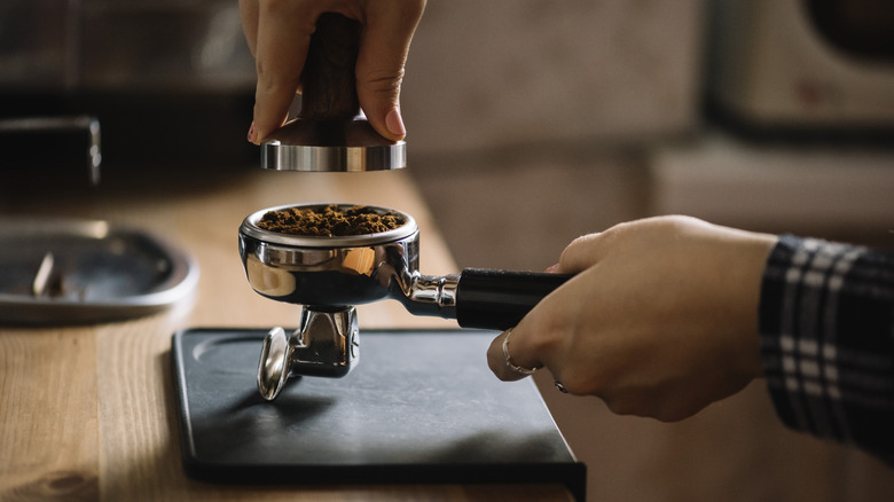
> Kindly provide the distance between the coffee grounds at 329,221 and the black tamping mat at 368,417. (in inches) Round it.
3
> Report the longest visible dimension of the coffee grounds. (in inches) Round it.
2
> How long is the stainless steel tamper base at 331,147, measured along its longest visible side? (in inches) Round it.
2
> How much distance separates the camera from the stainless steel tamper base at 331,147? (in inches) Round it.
23
